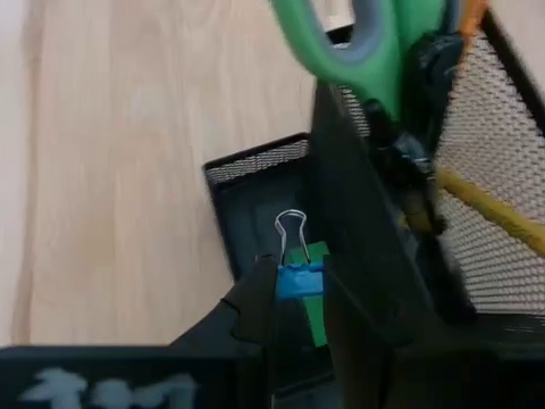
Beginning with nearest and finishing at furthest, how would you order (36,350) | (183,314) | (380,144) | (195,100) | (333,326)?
1. (36,350)
2. (333,326)
3. (380,144)
4. (183,314)
5. (195,100)

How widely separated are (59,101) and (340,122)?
18.7 centimetres

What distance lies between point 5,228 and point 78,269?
0.052m

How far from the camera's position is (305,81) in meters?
0.225

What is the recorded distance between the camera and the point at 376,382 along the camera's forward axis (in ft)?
0.211

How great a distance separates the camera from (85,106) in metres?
0.224

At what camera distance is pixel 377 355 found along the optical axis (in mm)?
64

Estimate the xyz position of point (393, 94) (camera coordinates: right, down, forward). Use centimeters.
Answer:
(3.4, -3.1, 10.4)

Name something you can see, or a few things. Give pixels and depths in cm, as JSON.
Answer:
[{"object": "blue binder clip", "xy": [296, 280], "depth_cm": 10.4}]

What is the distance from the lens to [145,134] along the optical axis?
218mm

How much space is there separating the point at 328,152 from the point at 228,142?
79mm

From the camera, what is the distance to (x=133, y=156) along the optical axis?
214 mm

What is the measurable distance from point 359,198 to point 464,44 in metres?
0.058

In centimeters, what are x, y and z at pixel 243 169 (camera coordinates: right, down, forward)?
(-1.5, -1.8, 18.7)

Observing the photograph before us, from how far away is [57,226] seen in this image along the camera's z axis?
20.4cm

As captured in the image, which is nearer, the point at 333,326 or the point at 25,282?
the point at 333,326

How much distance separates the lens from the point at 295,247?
0.634ft

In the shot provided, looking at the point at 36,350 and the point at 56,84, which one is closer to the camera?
the point at 36,350
